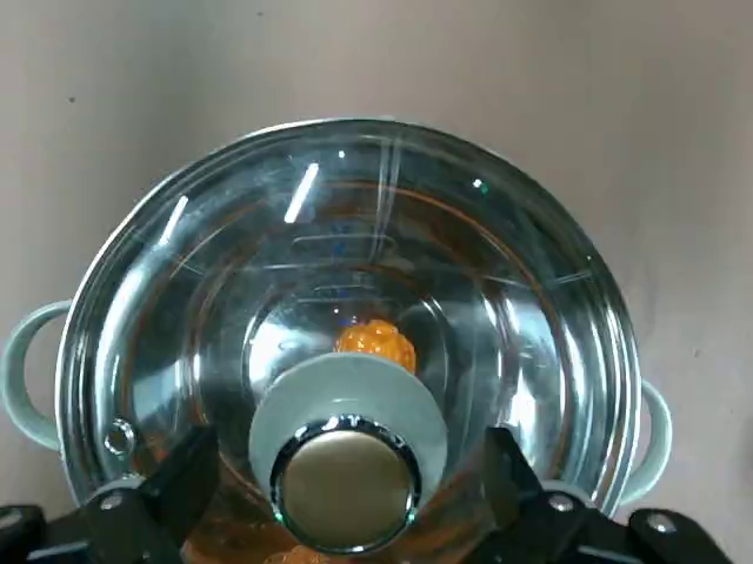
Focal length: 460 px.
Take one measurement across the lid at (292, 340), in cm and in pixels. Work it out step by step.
Real size ≈ 23.6 cm
Edges: (62, 340), (632, 340)
Apparent size = 632 − 62 = 570 px
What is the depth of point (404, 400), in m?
0.145
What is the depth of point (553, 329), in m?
0.205
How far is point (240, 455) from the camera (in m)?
0.239
